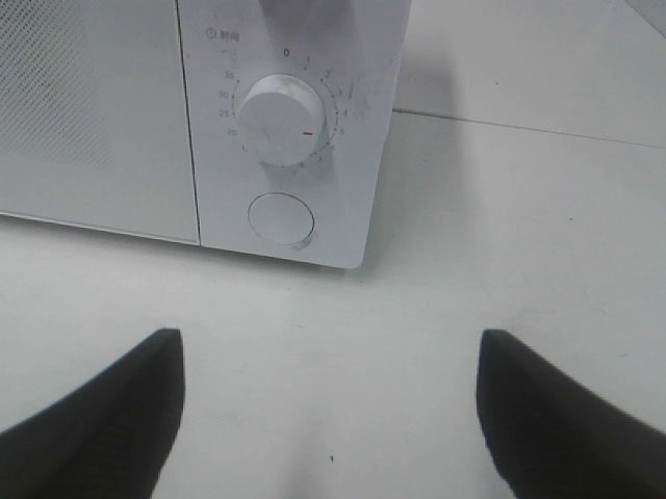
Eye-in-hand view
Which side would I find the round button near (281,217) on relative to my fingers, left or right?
Left
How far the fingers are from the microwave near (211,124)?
6.3 inches
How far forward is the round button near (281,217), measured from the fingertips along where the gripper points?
6.2 inches
